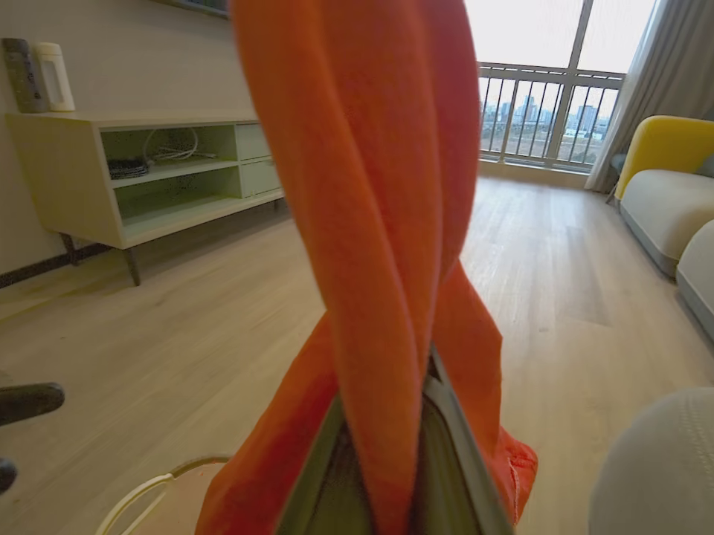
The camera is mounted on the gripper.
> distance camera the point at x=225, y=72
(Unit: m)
1.84 meters.
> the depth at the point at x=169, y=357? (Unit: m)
0.99 meters.
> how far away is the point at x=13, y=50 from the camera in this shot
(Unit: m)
1.16 meters.
